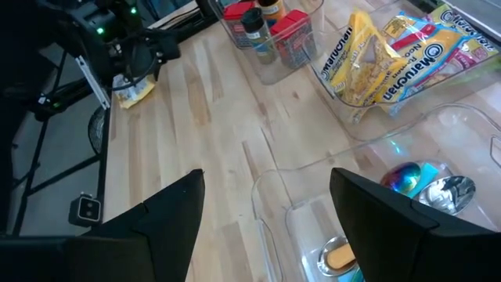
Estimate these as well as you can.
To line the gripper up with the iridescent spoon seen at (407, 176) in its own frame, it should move 19 centimeters to the right and 10 centimeters down.
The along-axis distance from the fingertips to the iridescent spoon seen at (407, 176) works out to 19 centimeters.
